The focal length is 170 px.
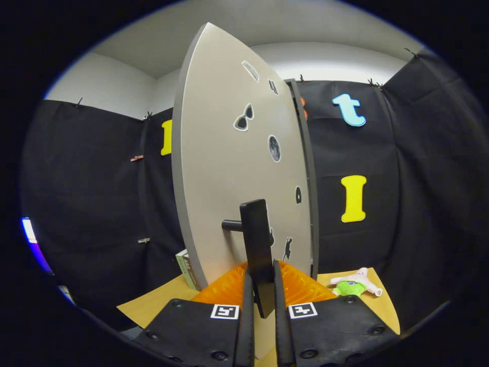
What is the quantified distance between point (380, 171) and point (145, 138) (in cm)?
176.9

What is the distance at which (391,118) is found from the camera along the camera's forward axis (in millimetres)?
714

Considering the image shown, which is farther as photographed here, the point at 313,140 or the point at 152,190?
the point at 152,190

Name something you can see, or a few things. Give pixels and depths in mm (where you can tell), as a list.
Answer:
- small plush toy (355, 285): 412 mm
- grey cabinet door (234, 168)
- wooden table (381, 306)

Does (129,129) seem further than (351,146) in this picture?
Yes

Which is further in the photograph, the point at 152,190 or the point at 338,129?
the point at 152,190

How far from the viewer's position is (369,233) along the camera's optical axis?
0.802 meters

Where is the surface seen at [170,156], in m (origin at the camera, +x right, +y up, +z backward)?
(-0.536, 0.227, -1.115)

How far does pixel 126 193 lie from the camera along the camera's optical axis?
1.025m

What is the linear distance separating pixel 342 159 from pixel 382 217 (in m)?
0.515

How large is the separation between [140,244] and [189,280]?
61.1cm

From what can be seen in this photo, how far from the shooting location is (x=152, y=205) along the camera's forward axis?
1134mm

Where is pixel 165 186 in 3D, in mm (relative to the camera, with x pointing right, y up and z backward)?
(-569, -18, -1112)

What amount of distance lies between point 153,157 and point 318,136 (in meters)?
1.178

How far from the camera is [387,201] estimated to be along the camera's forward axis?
2.501ft

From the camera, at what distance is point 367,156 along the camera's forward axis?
809 mm

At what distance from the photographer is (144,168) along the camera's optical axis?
45.36 inches

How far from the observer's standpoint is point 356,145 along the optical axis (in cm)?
82.9
